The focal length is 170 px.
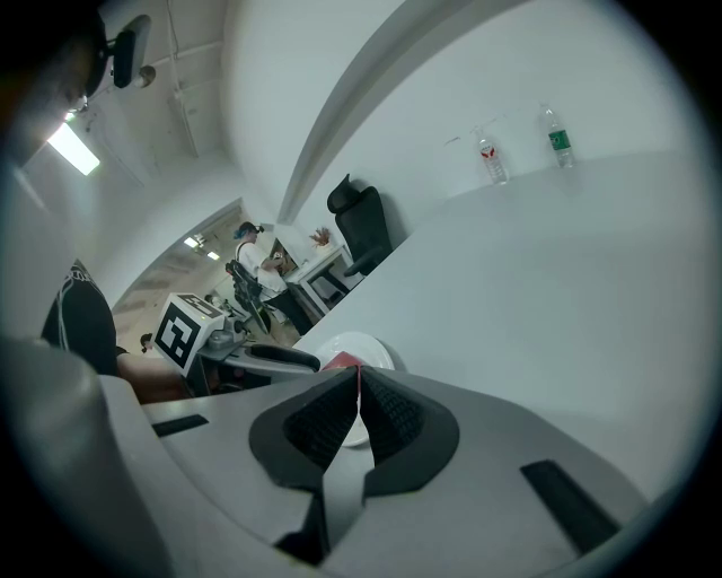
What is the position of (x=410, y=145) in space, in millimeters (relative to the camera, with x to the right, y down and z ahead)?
(233, -673, 660)

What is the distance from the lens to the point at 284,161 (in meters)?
1.120

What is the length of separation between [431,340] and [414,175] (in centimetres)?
87.3

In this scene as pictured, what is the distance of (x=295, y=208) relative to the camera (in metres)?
1.825

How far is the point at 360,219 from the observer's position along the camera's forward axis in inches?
43.63

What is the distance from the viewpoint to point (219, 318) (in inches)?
6.74

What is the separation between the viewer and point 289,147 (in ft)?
3.182

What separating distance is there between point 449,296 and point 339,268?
1.692 meters

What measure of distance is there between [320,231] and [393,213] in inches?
35.66

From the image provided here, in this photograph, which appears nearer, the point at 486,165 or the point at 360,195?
the point at 486,165

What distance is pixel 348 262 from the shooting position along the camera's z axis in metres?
1.733

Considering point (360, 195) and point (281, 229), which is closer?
point (360, 195)

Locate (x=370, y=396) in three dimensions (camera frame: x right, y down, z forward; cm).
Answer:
(0.6, 6.6, 9.1)

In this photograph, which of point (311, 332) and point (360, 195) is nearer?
point (311, 332)

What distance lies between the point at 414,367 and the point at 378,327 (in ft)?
0.330

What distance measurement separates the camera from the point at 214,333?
160mm

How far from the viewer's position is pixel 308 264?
1775 millimetres

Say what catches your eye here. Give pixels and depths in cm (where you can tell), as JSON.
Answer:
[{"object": "table", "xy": [553, 305]}, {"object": "red meat", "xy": [342, 362], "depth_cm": 20.3}, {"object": "plate", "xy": [369, 346], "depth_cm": 22.0}]
